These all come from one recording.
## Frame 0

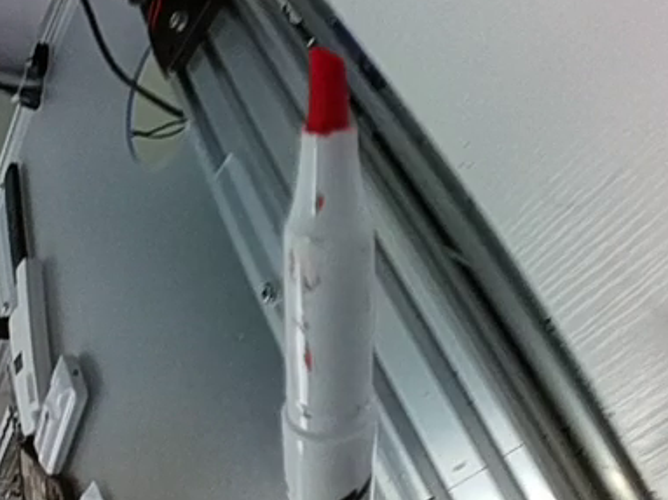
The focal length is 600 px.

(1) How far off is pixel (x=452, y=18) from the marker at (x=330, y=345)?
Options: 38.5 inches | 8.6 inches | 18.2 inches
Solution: 8.6 inches
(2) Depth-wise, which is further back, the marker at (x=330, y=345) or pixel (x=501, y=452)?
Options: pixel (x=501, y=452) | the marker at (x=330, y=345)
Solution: pixel (x=501, y=452)
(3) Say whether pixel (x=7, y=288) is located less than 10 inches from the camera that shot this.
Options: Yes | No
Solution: No
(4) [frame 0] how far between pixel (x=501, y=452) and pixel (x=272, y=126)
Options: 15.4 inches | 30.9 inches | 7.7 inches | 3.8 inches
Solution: 7.7 inches
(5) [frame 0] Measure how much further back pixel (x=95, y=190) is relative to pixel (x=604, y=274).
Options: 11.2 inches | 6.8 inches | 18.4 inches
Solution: 11.2 inches
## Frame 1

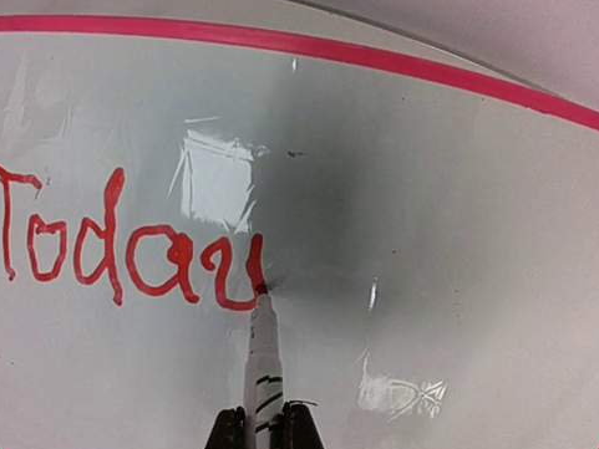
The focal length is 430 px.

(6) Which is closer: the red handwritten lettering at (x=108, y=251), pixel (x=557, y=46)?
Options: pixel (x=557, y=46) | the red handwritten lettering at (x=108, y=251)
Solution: the red handwritten lettering at (x=108, y=251)
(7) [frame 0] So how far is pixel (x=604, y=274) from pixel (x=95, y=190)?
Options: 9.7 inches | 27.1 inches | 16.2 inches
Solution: 16.2 inches
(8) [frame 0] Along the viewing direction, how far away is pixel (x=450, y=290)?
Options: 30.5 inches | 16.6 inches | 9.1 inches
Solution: 9.1 inches
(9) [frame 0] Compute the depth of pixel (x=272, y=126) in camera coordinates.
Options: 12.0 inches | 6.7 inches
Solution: 12.0 inches
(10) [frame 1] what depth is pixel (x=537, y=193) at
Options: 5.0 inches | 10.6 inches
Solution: 5.0 inches
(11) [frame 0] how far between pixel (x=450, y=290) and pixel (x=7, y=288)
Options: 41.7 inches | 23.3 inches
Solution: 23.3 inches
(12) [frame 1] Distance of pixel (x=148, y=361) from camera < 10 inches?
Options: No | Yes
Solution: Yes
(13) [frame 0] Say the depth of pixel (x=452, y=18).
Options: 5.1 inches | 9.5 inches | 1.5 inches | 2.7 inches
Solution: 9.5 inches
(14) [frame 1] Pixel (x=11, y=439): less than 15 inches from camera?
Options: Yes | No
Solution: Yes
